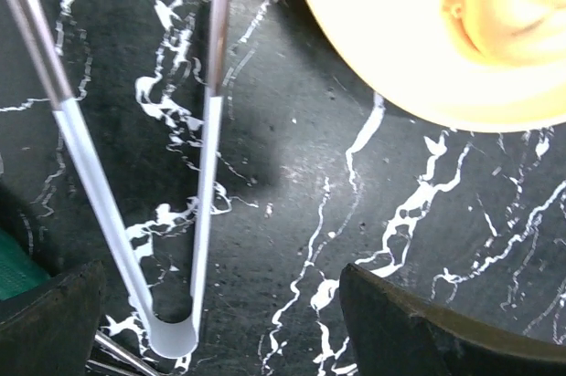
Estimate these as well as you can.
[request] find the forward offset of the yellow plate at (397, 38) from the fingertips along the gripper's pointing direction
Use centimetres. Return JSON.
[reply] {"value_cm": 6.8}
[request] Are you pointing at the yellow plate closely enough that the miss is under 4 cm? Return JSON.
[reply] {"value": false}
